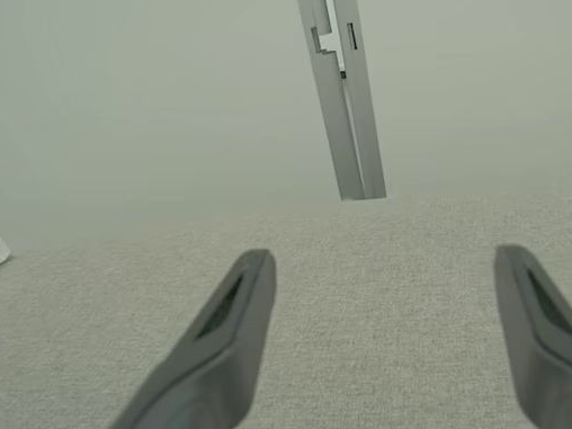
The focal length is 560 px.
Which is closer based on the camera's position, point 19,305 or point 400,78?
point 19,305

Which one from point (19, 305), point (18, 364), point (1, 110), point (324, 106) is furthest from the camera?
point (1, 110)

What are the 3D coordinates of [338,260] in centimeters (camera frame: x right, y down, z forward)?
(4.1, 3.6, 42.8)

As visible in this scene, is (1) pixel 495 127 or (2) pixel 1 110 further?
(2) pixel 1 110

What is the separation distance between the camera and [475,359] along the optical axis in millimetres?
296

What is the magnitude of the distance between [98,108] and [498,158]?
633 mm

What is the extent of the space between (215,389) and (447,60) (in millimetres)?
739

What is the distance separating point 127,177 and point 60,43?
0.230 metres

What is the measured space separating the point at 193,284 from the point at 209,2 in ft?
1.682

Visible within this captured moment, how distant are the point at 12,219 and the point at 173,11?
521 millimetres

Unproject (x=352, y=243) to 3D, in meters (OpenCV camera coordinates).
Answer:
(0.055, 0.024, 0.449)

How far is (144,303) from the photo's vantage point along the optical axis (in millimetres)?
438

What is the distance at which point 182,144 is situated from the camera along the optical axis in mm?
929

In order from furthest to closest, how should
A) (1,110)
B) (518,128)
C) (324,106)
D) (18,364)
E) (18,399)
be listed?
(1,110) > (324,106) > (518,128) > (18,364) > (18,399)

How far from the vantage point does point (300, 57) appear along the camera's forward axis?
812 mm

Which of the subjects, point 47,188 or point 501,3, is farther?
point 47,188

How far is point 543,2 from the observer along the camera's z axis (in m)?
0.678

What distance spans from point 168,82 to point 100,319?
21.16 inches

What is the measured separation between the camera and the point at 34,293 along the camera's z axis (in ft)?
1.654

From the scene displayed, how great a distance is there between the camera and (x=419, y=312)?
34.3 centimetres

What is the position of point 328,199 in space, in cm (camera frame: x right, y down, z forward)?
(7.0, -2.2, 89.1)

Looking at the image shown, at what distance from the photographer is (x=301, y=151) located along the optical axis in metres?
0.876

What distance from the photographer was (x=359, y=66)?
2.580ft
